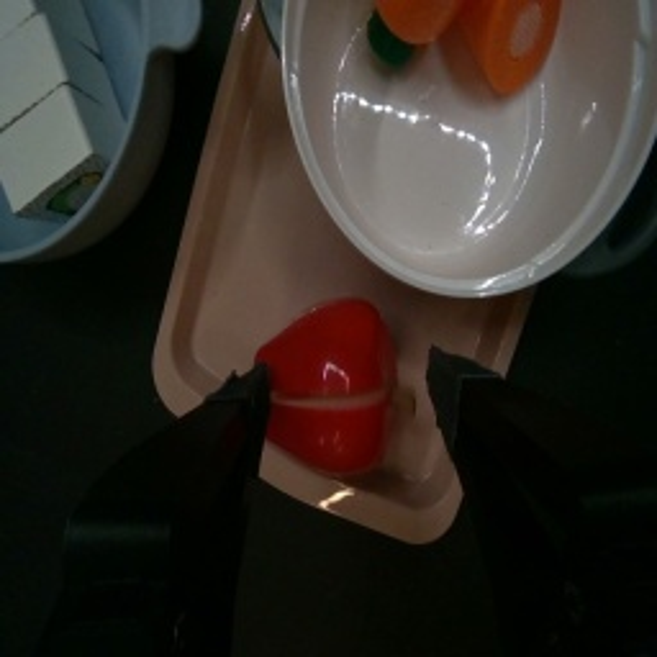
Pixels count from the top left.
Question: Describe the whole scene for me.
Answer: A dark gripper reaches over a pinkish tray, with a shiny red toy food item between its jaws. A white bowl with orange pieces in it overlaps the top of the tray, and a pale blue container with white blocks is at the upper left. Everything sits on a dark surface in dim light.

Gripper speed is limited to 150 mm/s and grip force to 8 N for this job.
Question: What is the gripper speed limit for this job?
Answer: 150 mm/s

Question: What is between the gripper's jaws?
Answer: A shiny red toy food item

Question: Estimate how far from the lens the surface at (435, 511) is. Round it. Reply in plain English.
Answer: 18 centimetres from the camera.

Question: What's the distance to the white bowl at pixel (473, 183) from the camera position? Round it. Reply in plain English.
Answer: It's about 18 centimetres away.

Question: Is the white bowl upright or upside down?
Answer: Upright

